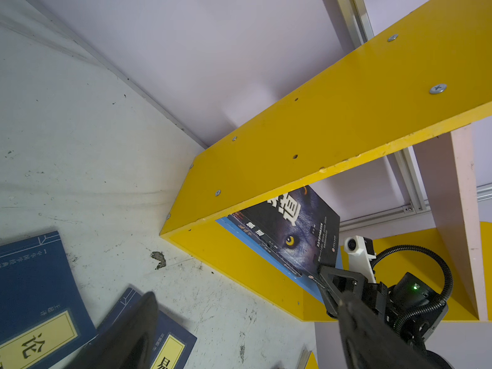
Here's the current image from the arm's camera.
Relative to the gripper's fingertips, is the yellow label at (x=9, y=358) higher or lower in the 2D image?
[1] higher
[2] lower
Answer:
[2]
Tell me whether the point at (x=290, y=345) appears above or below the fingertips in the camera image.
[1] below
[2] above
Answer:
[1]
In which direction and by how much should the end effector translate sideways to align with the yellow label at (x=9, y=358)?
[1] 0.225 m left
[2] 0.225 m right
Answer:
[1]
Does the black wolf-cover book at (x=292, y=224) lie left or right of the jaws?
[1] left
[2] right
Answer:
[2]
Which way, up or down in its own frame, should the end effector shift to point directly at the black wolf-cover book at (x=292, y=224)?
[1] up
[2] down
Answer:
[2]
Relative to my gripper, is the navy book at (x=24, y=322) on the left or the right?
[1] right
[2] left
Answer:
[2]
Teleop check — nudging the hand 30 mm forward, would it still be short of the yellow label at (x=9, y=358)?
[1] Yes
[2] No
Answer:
[1]
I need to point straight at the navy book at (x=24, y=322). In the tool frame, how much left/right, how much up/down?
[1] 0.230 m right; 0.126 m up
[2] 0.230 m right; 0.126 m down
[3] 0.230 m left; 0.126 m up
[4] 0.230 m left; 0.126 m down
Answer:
[4]
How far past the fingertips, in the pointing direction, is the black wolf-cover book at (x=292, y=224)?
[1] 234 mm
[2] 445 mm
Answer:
[1]
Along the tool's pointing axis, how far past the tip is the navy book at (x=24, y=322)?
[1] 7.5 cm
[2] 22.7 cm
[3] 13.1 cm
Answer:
[1]
